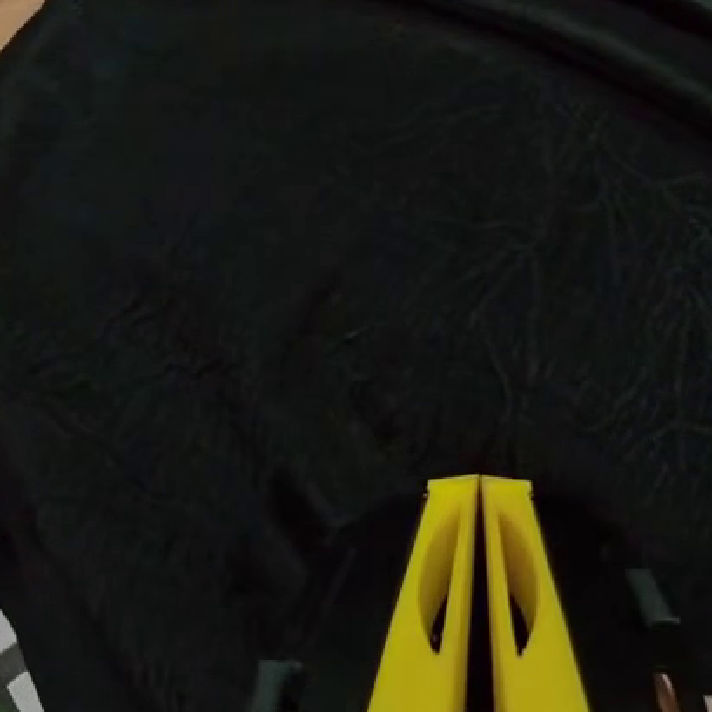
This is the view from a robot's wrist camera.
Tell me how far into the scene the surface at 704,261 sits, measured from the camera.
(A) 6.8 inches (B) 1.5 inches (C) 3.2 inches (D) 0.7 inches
A
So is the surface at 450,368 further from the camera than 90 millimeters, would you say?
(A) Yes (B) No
A
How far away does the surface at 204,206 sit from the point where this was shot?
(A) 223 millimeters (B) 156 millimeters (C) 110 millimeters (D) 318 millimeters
A
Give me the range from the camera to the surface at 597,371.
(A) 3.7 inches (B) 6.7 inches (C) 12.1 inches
B
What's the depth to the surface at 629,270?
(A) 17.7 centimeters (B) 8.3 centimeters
A
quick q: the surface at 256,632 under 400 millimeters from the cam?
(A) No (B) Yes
B
